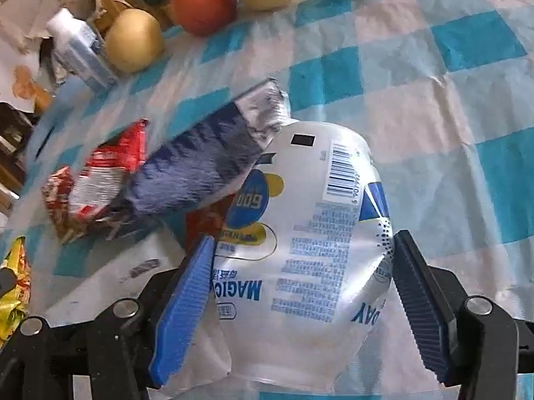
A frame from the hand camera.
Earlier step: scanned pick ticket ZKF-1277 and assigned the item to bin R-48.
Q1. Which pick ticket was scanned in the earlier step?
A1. The pick ticket scanned earlier was ZKF-1277.

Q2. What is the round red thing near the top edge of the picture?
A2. It looks like a red apple, or another round red fruit.

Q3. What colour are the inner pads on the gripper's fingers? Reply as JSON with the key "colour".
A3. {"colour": "blue"}

Q4. How wide must the gripper open to fit around the item at (x=310, y=258) in cm? Format: JSON
A4. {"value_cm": 5.8}

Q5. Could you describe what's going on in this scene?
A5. A two-fingered gripper is closed around or about to grasp a white package with printed text and a barcode, over a checked cloth. Other wrappers and packets lie to the left, with some round fruit and a white bottle farther back.

Q6. Estimate the distance between the camera and the item at (x=310, y=258). Report lengths in cm. Format: JSON
A6. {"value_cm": 10.2}

